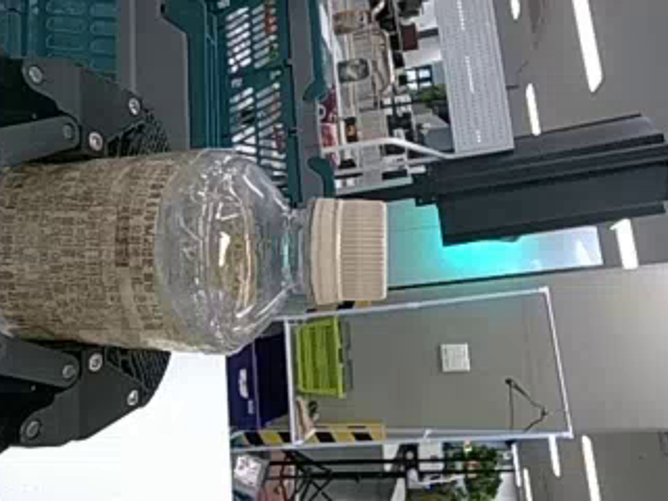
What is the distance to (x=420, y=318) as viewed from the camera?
2.171 metres

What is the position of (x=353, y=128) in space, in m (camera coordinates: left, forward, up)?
(-0.065, 1.474, 0.397)

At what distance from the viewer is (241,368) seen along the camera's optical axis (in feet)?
5.866

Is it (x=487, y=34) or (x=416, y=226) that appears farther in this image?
(x=416, y=226)

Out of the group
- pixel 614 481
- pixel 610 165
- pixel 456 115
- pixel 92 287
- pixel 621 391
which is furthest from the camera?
pixel 614 481

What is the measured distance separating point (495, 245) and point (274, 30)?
1.807 m

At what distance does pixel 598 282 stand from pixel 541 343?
14.39 inches

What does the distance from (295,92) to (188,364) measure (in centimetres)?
39.9

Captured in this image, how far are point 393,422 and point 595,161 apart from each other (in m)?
1.430

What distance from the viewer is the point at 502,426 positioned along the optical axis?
201.5cm

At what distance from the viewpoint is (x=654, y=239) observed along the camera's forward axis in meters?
2.904

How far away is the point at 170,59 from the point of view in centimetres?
26.9

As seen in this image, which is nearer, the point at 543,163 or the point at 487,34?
the point at 543,163

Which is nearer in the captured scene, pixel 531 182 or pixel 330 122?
pixel 531 182

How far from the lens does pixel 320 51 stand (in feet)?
1.876

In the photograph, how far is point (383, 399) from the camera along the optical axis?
2.166 meters

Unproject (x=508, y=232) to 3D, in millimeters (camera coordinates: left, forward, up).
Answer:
(-587, 1520, 60)

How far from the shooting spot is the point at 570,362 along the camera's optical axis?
1987 millimetres

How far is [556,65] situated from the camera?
15.593 feet

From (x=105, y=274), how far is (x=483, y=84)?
64.57 inches

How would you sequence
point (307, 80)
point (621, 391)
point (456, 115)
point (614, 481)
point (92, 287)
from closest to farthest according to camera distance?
point (92, 287) → point (307, 80) → point (456, 115) → point (621, 391) → point (614, 481)

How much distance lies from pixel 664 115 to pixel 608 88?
85.6 cm

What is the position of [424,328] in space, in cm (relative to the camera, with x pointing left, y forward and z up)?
(-43.3, 216.0, -37.3)
